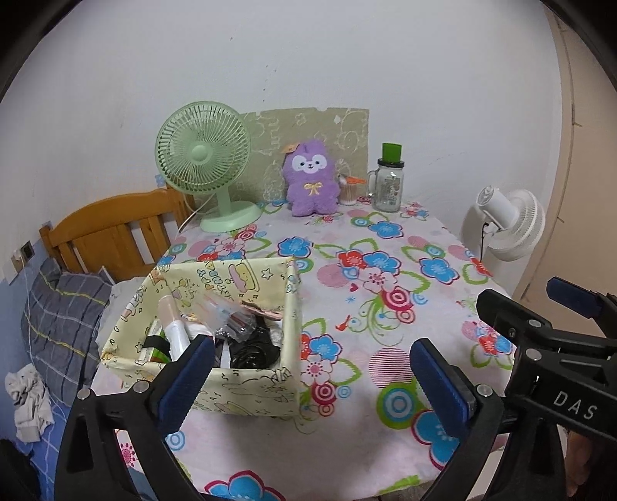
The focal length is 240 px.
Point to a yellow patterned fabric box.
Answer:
(216, 335)

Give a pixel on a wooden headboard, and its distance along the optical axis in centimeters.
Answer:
(112,227), 65.0 centimeters

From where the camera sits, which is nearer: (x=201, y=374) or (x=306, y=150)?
(x=201, y=374)

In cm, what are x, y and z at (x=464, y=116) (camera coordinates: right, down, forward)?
(53.0, -52.7, 55.9)

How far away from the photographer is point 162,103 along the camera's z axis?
0.48 m

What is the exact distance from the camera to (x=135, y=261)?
0.75m

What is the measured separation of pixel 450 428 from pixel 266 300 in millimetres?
262

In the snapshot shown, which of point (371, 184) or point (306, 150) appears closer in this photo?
point (306, 150)

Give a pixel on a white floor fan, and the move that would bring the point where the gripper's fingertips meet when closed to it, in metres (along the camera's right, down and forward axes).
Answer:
(505, 227), offset (0.684, -0.181, 0.484)

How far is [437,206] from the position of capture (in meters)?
0.76

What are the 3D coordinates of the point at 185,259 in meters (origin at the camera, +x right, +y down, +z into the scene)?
(-0.272, -0.020, 0.466)

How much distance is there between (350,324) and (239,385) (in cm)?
18.8

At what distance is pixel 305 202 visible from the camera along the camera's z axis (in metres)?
0.58

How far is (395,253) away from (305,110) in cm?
46.9

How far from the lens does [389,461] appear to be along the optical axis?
163 mm

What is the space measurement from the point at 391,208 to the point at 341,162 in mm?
211

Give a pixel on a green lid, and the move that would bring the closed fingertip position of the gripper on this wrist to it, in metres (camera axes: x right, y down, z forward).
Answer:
[391, 153], offset (0.205, -0.329, 0.394)

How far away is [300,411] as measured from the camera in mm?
218

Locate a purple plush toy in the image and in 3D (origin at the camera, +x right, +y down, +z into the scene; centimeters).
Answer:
[311,179], at (0.3, -22.7, 56.9)

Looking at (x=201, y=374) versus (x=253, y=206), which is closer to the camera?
(x=201, y=374)

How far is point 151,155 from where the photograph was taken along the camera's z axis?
56.3 cm

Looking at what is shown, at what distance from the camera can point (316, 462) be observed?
6.72 inches

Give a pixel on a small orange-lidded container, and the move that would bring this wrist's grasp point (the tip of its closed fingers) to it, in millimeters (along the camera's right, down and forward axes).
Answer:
(349,189), offset (108, -257, 494)
